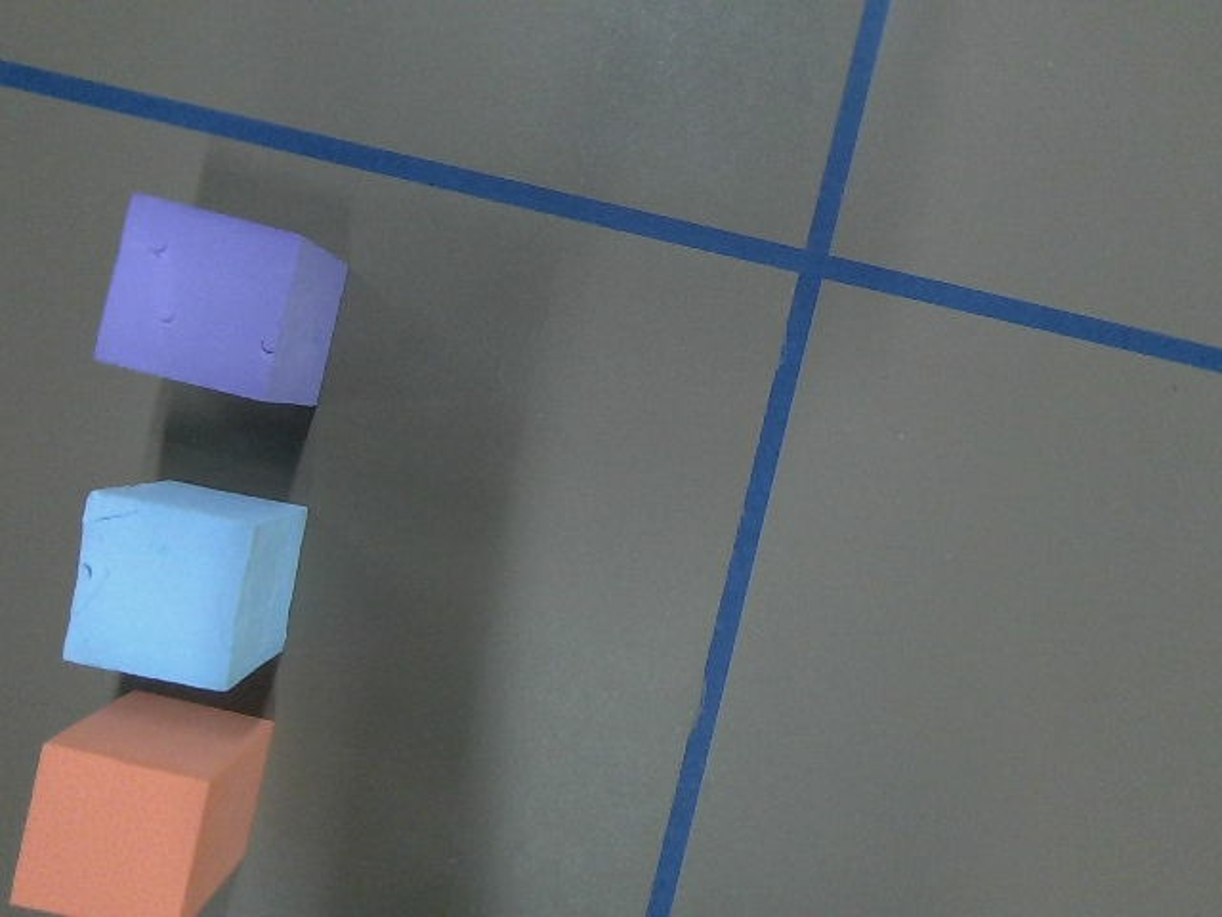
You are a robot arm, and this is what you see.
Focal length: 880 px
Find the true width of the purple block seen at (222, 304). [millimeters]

80 mm.

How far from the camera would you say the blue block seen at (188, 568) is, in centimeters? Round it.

31 cm.

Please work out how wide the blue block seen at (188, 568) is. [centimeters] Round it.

8 cm.

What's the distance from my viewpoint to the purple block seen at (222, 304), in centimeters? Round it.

31 cm.

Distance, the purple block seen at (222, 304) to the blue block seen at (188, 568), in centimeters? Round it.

9 cm.

